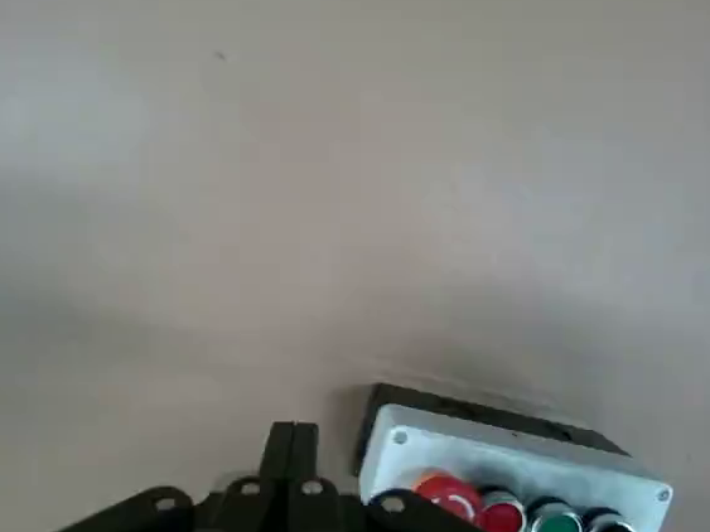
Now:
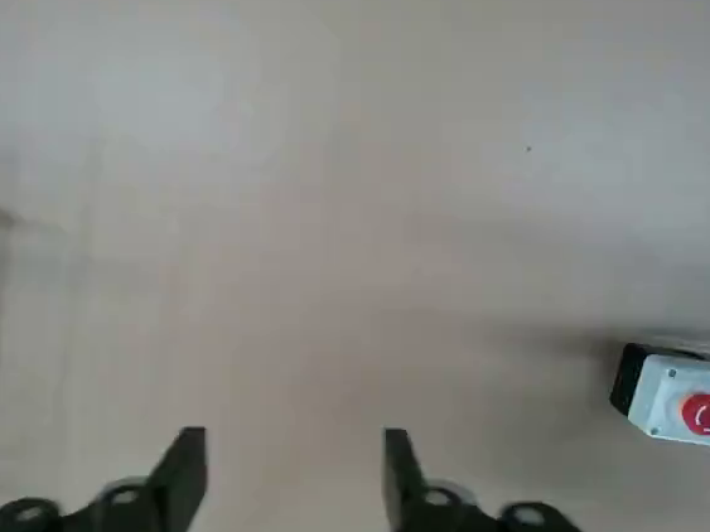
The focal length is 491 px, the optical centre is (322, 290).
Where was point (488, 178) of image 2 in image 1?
[155, 95]
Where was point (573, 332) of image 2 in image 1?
[291, 358]
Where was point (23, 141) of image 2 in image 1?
out of view
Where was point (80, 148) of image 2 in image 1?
out of view
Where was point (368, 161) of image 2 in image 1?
out of view
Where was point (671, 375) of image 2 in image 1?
[398, 441]
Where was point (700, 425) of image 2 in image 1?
hidden
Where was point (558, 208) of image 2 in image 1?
[264, 157]
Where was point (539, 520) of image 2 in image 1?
on the gripper
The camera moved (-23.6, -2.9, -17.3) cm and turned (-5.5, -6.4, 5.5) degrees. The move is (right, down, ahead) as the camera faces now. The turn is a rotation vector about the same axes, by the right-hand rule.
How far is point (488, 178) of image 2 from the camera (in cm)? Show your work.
Match in image 1: (155, 95)
Lens distortion: small
Corrected for the turn = (155, 95) rotated by (5.5, 6.4, -5.5) degrees = (188, 61)
Shift in x = 188 − 488 = -300 px
Pixels from centre = 188 − 322 = -134 px
Depth = (focal length × move right − pixels from centre × move ahead) ÷ shift = (491 × (-23.6) − (-134) × (-17.3)) ÷ (-300) = (-11587.6 − 2318.2) ÷ (-300) = -13905.8 ÷ (-300) = 46.4 cm
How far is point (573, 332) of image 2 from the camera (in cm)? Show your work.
Match in image 1: (291, 358)
Lens distortion: small
Corrected for the turn = (291, 358) rotated by (5.5, 6.4, -5.5) degrees = (350, 310)
Shift in x = 350 − 573 = -223 px
Pixels from centre = 350 − 322 = 28 px
Depth = (focal length × move right − pixels from centre × move ahead) ÷ shift = (491 × (-23.6) − 28 × (-17.3)) ÷ (-223) = (-11587.6 − (-484.4)) ÷ (-223) = -11103.2 ÷ (-223) = 49.8 cm
